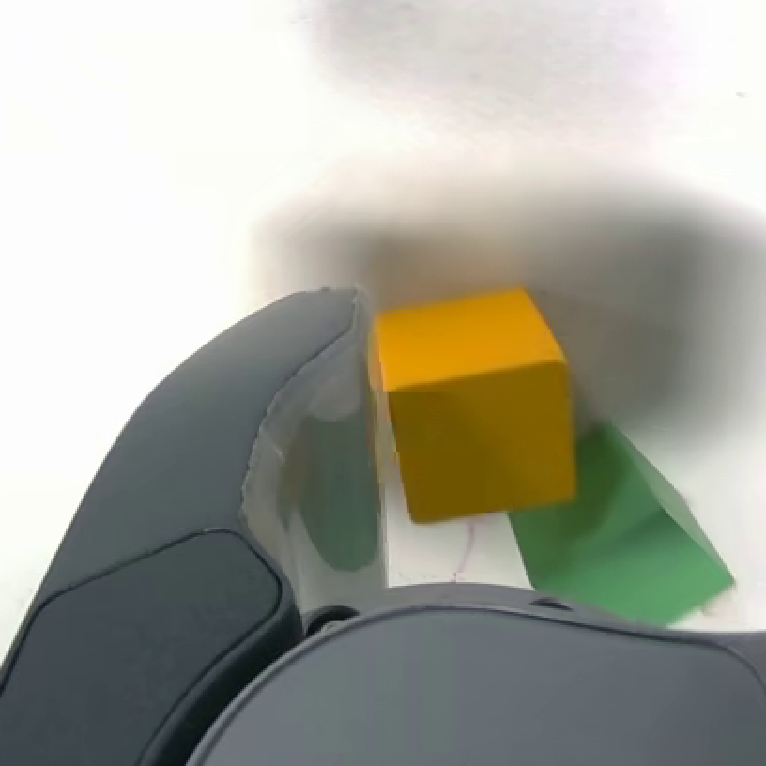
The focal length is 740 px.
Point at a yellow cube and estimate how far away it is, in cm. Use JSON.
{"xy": [475, 382], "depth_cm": 15.8}
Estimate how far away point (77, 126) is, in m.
0.168
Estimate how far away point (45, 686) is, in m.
0.063
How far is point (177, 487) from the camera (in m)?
0.080
